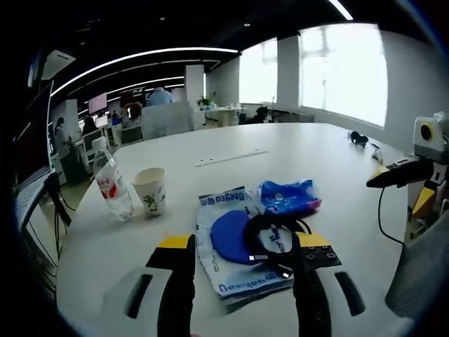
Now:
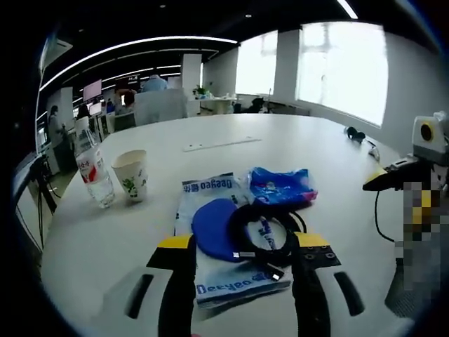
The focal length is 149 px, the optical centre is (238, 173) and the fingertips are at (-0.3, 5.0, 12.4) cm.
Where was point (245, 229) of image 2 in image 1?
[258, 236]
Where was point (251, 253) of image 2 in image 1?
[264, 256]
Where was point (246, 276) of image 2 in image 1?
[260, 275]
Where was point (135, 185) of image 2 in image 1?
[155, 201]
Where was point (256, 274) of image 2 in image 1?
[268, 273]
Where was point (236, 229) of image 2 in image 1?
[250, 237]
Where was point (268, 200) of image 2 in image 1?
[277, 210]
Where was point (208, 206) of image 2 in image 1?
[224, 217]
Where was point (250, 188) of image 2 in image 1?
[261, 200]
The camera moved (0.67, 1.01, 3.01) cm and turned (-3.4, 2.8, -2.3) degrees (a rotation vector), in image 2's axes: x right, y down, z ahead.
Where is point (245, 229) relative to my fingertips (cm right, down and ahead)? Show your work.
In image 1: (258, 236)
Lens distortion: small
Without the rotation = (258, 236) rotated by (3.4, -2.8, 2.3) degrees = (248, 226)
Shift in x = 248 - 245 = 3 px, too small to triangulate
Estimated depth ~ 19.4 cm
Right of the camera ~ 0.9 cm
Down from the camera ~ 7.8 cm
From the fingertips = (right, down, depth) - fingertips = (0.9, 7.8, 19.4) - (-0.3, 5.0, 12.4) = (1.2, 2.8, 7.0) cm
Between the fingers? no
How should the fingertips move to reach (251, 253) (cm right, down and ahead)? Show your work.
In image 1: (264, 256)
Lens distortion: too large to triangulate
Estimated depth ~ 14.7 cm
Right of the camera ~ 1.4 cm
Down from the camera ~ 8.8 cm
From the fingertips = (right, down, depth) - fingertips = (1.4, 8.8, 14.7) - (-0.3, 5.0, 12.4) = (1.7, 3.8, 2.3) cm
Between the fingers? no
